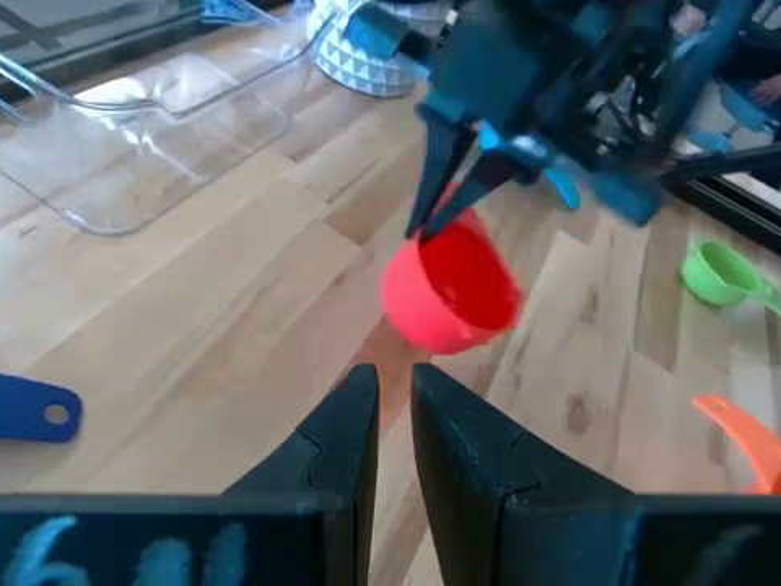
(1) Left or right of the gripper: the red cup? Use a full sentence.
Solution: From the hand's current position, the red cup is to the right.
(2) What distance along the pointing axis separates the jaws from the red cup? Use a full sentence.
Solution: The axial distance from the jaws to the red cup is 0.234 m.
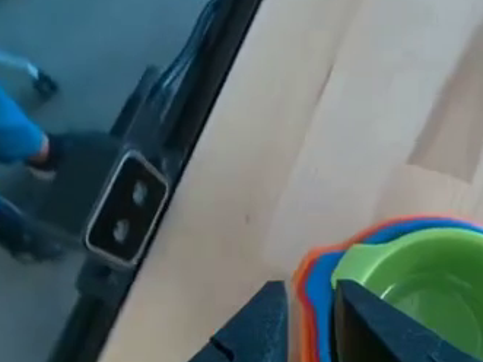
(3) Left or right of the gripper: the green cup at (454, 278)? Use a full sentence.
Solution: From the hand's current position, the green cup is to the right.
(4) What distance along the pointing axis separates the jaws from the green cup? Use a full sentence.
Solution: The axial distance from the jaws to the green cup is 0.056 m.
